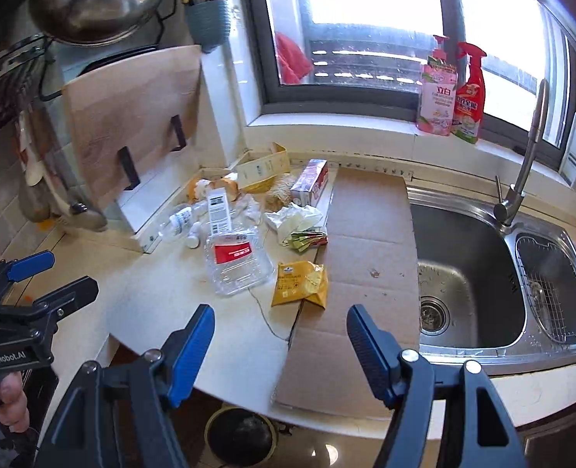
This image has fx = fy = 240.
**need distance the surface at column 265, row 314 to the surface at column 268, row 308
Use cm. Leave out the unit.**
1.0

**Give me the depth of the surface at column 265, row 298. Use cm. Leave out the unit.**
33.0

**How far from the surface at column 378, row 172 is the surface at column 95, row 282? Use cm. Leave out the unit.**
58.1

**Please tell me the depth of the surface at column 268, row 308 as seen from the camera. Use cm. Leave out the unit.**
31.8

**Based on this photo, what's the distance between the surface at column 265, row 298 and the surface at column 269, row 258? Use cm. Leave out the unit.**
7.5

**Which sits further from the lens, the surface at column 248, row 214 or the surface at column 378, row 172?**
surface at column 378, row 172

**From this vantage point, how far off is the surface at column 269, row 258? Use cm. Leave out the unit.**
38.4

